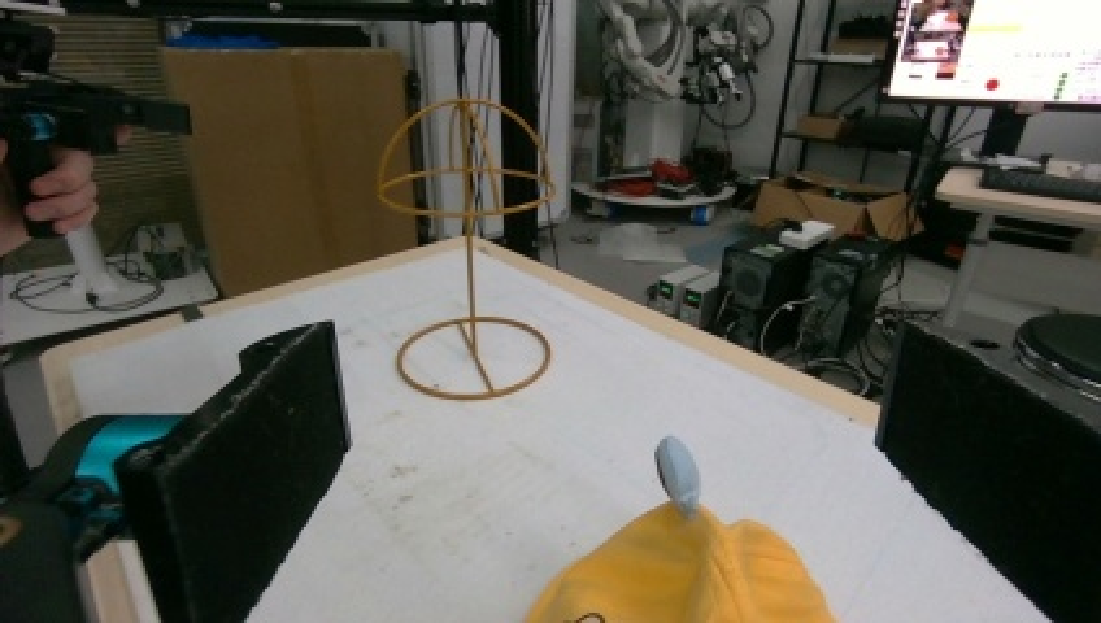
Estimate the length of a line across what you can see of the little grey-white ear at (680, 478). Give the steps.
Real span ≈ 3.2 cm
Edges: (662, 442), (695, 507)
Apparent span = sqrt((695 - 662)^2 + (507 - 442)^2) = 73 px
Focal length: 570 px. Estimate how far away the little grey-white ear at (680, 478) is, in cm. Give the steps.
Depth = focal length * real span / apparent span = 570 * 3.2 / 73 = 25.0 cm
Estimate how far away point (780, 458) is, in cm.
45.5
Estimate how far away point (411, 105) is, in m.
2.149
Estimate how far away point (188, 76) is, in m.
1.710
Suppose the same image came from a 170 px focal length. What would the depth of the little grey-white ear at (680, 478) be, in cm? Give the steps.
Depth = focal length * real span / apparent span = 170 * 3.2 / 73 = 7.5 cm
